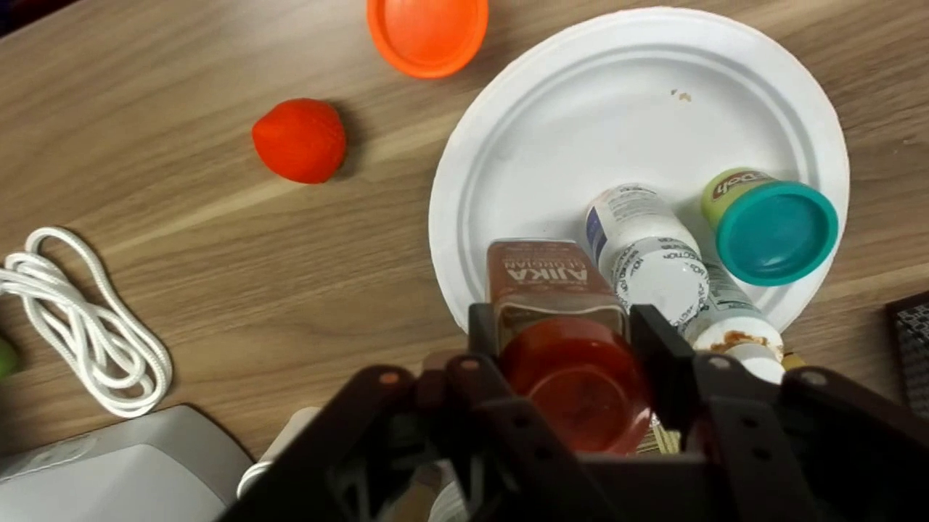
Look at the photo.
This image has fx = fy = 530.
1. To bring the red-capped spice bottle seen at (569, 367) into the middle of the view after focusing on the orange plushie, should I tell the operator to pan left or right?
A) right
B) left
A
2. To pass between the red-capped spice bottle seen at (569, 367) and the orange plushie without going around either, which side of the red-capped spice bottle seen at (569, 367) should the fingers skim past, right or left?
A) left
B) right
A
